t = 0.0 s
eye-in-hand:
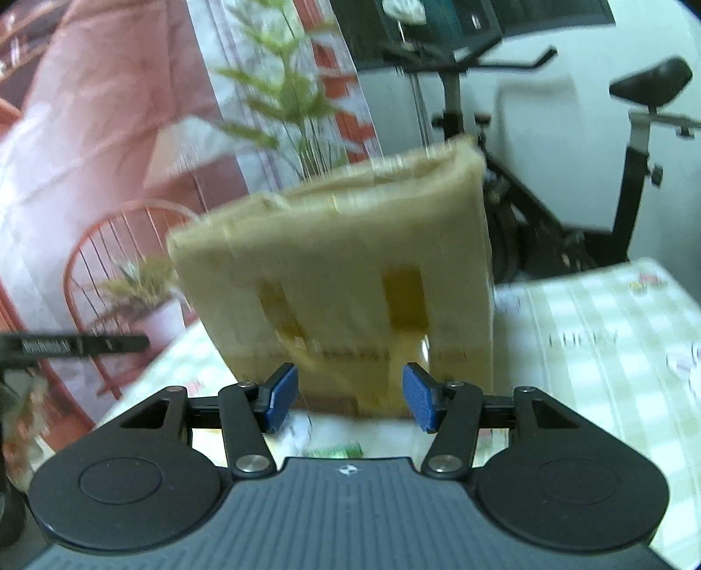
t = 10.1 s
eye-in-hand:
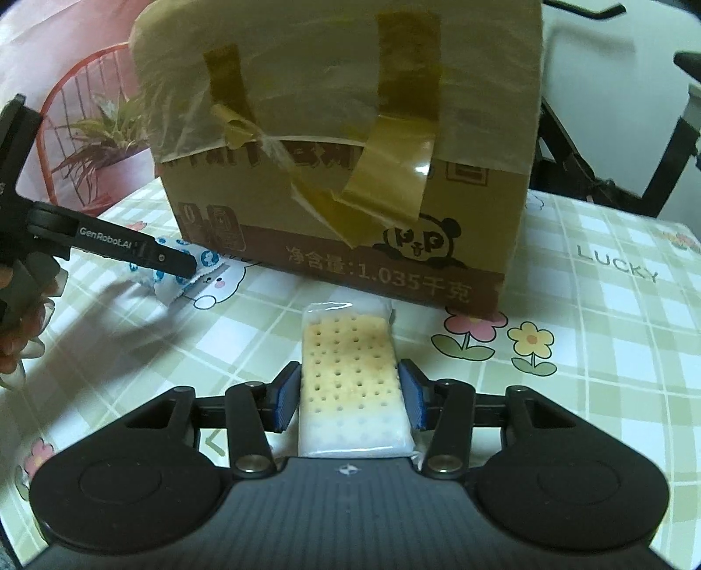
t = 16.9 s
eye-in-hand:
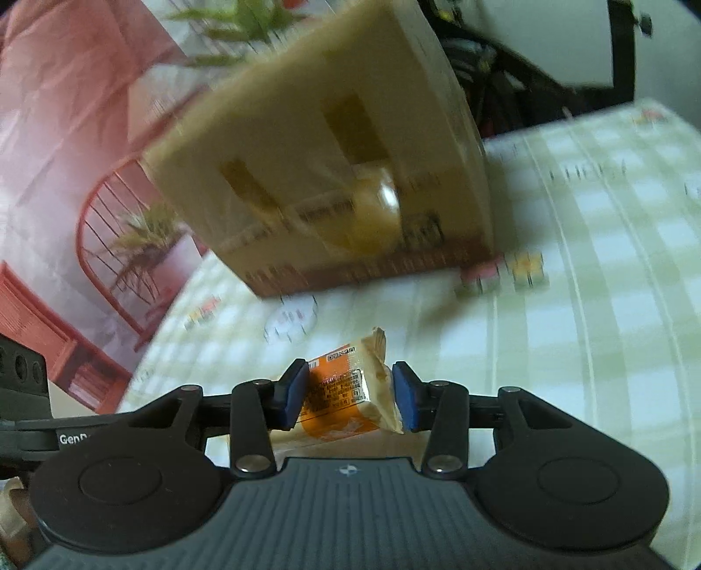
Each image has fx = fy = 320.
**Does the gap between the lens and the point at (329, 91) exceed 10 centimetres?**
yes

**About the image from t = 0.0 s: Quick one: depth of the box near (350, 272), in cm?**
approx. 22.6 centimetres

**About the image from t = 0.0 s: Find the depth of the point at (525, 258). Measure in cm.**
approx. 93.1 centimetres

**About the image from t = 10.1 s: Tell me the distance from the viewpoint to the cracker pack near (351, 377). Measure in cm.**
approx. 12.5 centimetres

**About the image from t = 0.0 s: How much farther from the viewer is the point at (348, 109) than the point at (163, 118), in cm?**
approx. 21.5 centimetres

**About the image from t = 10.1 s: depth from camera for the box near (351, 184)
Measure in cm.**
approx. 11.7 centimetres

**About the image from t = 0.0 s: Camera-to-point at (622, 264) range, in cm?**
approx. 62.1 centimetres

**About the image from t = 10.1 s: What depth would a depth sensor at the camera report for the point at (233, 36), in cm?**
approx. 13.4 centimetres

